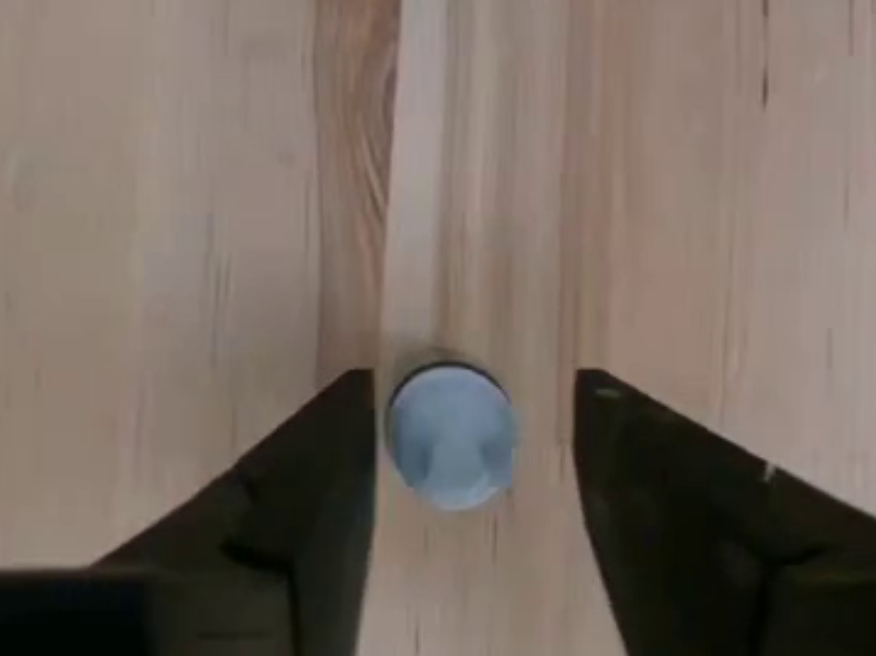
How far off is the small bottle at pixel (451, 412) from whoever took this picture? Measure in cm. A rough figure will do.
about 10 centimetres
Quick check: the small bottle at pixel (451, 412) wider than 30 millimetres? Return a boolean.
false
